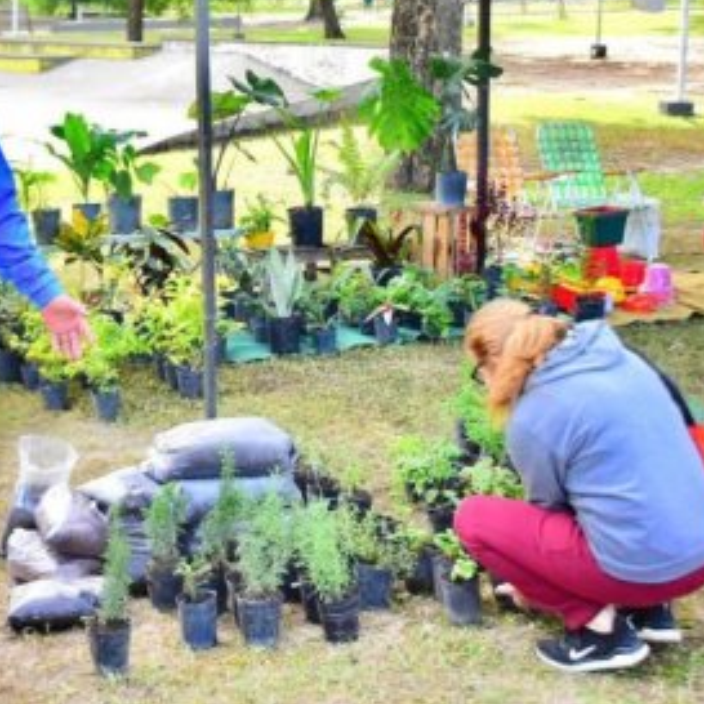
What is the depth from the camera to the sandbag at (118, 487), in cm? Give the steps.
Opposite edges: (77, 488), (159, 483)
True size across the view: about 26.2 cm
Apparent size = sqrt((159 - 77)^2 + (488 - 483)^2) = 82 px
Focal length: about 1430 px
Depth = focal length * true size / apparent size = 1430 * 26.2 / 82 = 456.9 cm
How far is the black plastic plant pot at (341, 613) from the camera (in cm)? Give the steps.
Opposite edges: (352, 588), (352, 642)
True size across the view: about 14.9 cm
Apparent size = 642 - 588 = 54 px
Depth = focal length * true size / apparent size = 1430 * 14.9 / 54 = 394.6 cm
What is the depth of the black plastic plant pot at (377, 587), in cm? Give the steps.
Opposite edges: (373, 564), (373, 611)
True size across the view: about 13.8 cm
Apparent size = 611 - 564 = 47 px
Depth = focal length * true size / apparent size = 1430 * 13.8 / 47 = 419.9 cm
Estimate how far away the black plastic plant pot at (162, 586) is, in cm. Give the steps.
Opposite edges: (165, 567), (165, 612)
True size across the view: about 13.5 cm
Apparent size = 612 - 567 = 45 px
Depth = focal length * true size / apparent size = 1430 * 13.5 / 45 = 429.0 cm
